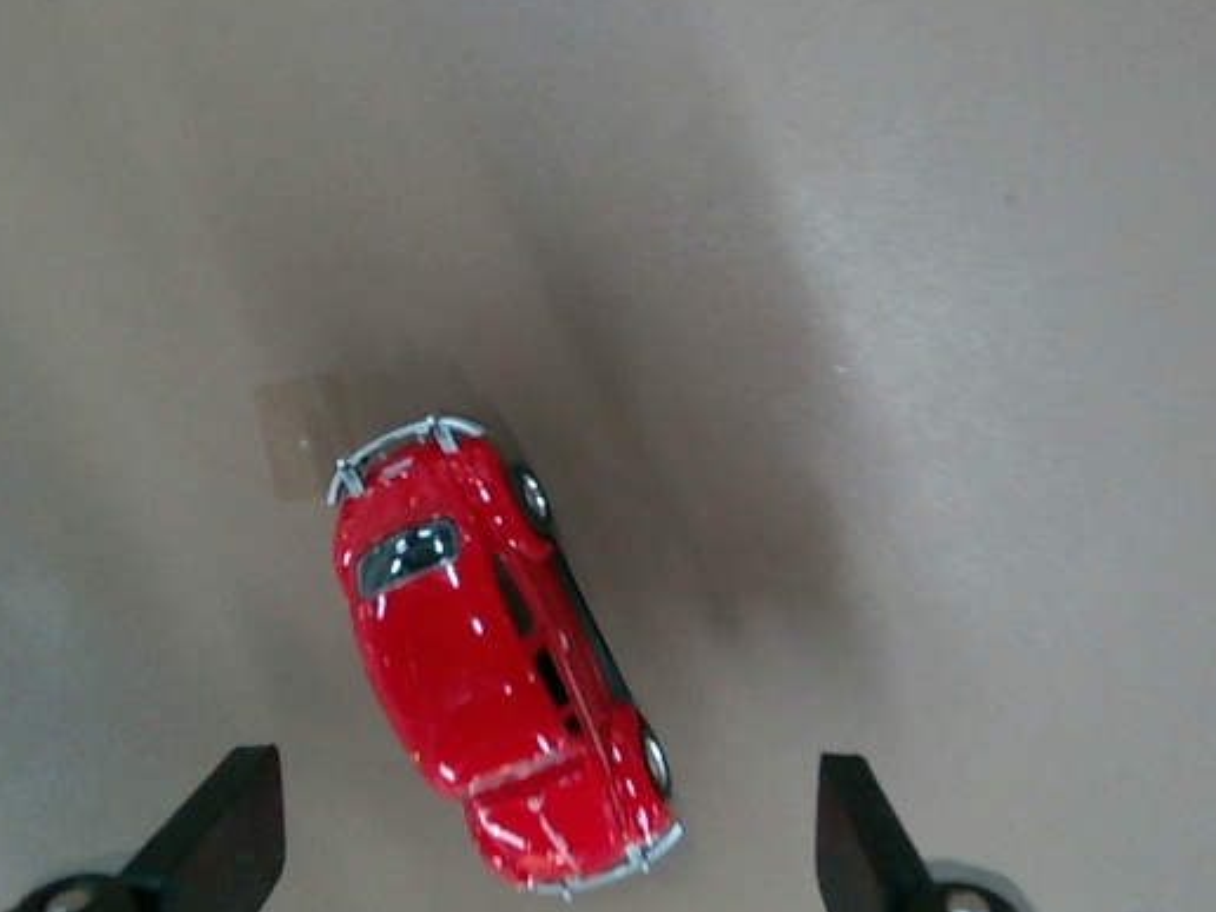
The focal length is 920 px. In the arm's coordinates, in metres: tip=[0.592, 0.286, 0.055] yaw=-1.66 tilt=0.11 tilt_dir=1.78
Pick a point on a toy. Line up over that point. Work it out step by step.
Toy: at (496, 675)
Where the gripper would land: (572, 731)
Offset right in the image ~ -0.015 m
Offset up in the image ~ 0.012 m
Image right, in the arm's axes = (cos(yaw), sin(yaw)) = (cos(-1.66), sin(-1.66)) = (-0.089, -0.996)
Image up, in the arm's axes = (-sin(yaw), cos(yaw)) = (0.996, -0.089)
Move = offset right * image right + offset up * image up = -0.015 * (-0.089, -0.996) + 0.012 * (0.996, -0.089) = (0.013, 0.014) m
Goal = tip + move = (0.592, 0.286) + (0.013, 0.014) = (0.605, 0.300) m
Length of the move = sqrt(0.013**2 + 0.014**2) = 0.019 m
Lined up already (within 0.02 m)? 0.019 < 0.02, so yes
